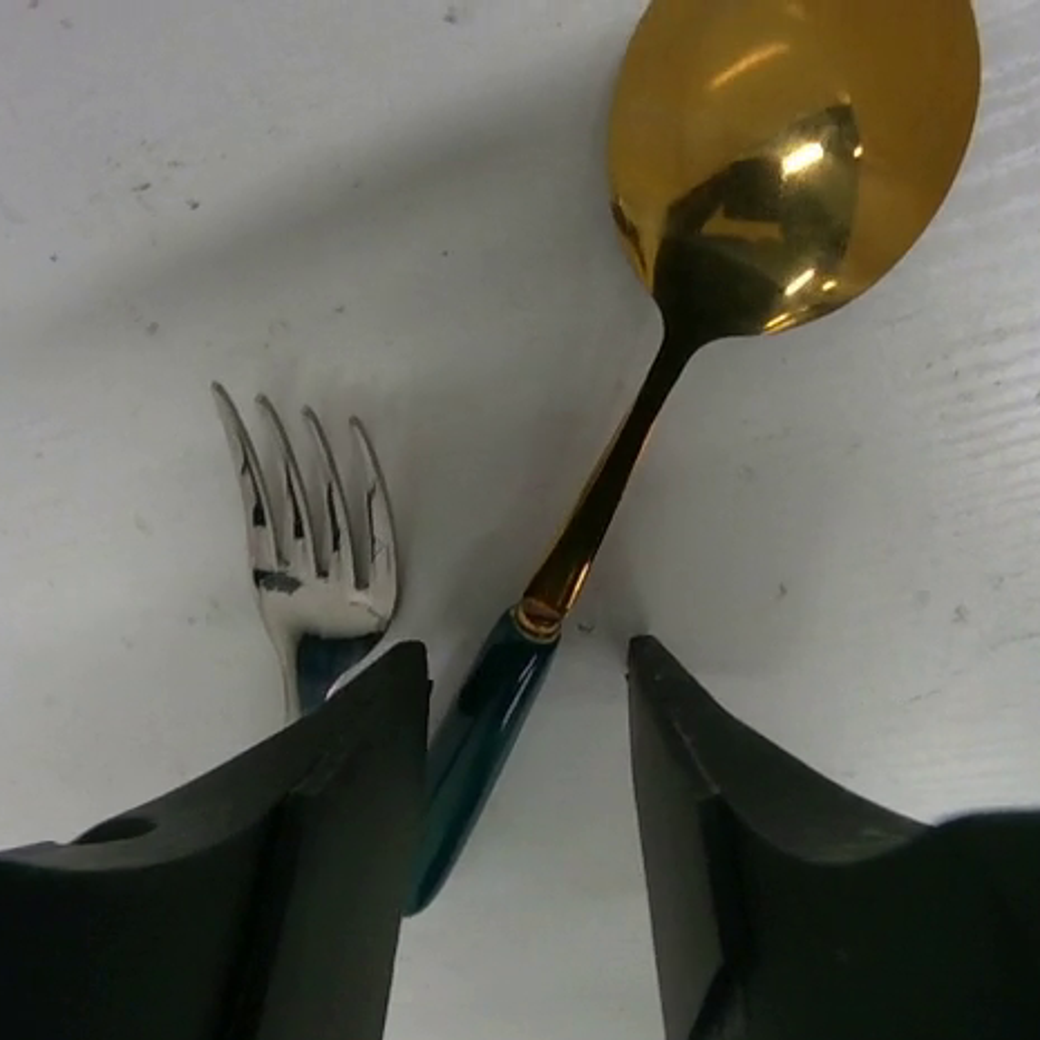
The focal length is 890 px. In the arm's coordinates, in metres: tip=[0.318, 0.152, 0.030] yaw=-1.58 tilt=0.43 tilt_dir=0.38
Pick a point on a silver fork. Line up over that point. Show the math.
Silver fork: pixel (323, 575)
Spot straight below the gripper: (529, 652)
Gap right in the picture ≈ -0.036 m
Gap up in the picture ≈ 0.011 m
Picture right, in the arm's axes = (cos(yaw), sin(yaw)) = (cos(-1.58), sin(-1.58)) = (-0.009, -1.000)
Picture up, in the arm's axes = (-sin(yaw), cos(yaw)) = (1.000, -0.009)
Move = gap right × picture right + gap up × picture up = -0.036 × (-0.009, -1.000) + 0.011 × (1.000, -0.009) = (0.011, 0.036) m
Target = tip + move = (0.318, 0.152) + (0.011, 0.036) = (0.329, 0.188) m
Length of the move = √(0.011² + 0.036²) = 0.038 m
Lined up to begin with (within 0.02 m)? 0.038 ≥ 0.02, so no
